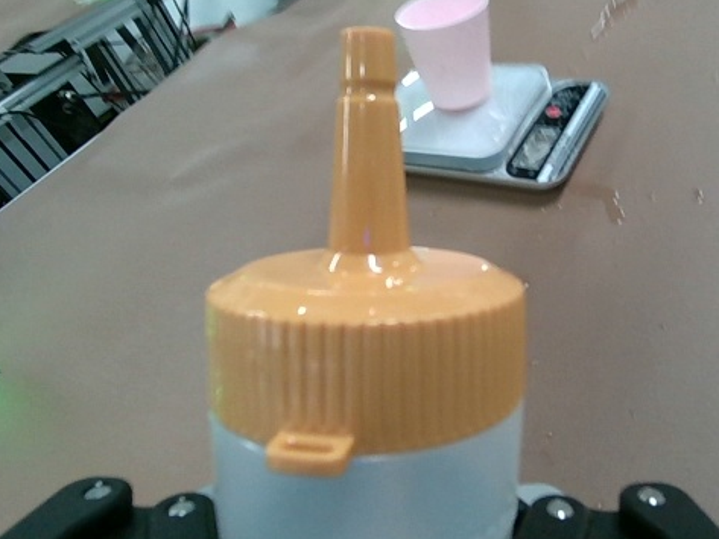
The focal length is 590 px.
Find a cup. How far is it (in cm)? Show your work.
Position in the image: (446, 28)
Edges: (407, 50), (489, 47)
Size in pixels = √((489 − 407)² + (50 − 47)²) = 82 px
Physical size ≈ 6.8 cm
Distance = focal length × physical size / size in pixels = 590 × 6.8 / 82 = 48.9 cm
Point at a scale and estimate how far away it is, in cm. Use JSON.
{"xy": [523, 138], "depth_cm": 49.1}
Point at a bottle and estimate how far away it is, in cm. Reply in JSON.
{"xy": [367, 354], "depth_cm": 7.6}
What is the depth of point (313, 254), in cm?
10.2
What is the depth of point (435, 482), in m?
0.081
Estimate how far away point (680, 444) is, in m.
0.304
